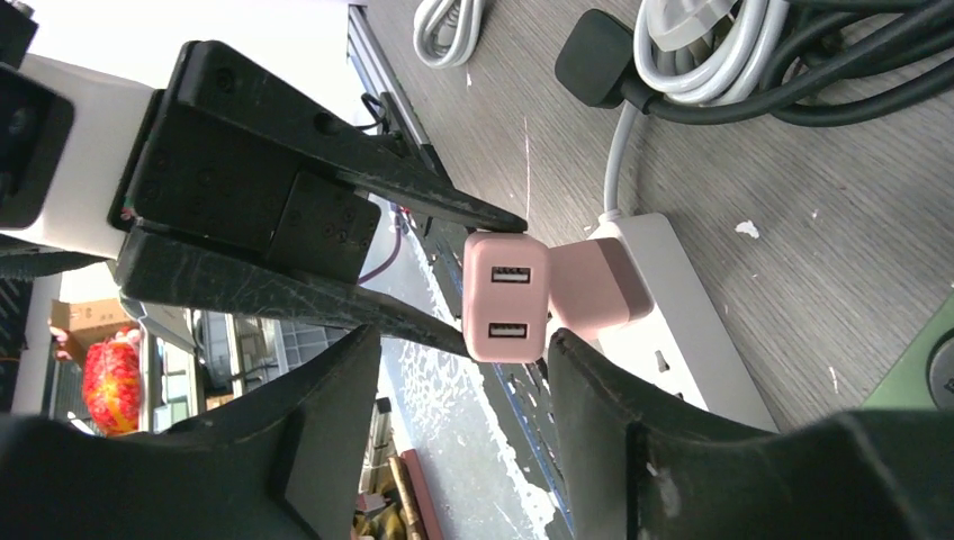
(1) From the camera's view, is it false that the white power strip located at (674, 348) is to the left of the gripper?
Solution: Yes
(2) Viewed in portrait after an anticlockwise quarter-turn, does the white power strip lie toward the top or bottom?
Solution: Top
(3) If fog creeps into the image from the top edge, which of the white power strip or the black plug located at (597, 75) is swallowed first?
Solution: The black plug
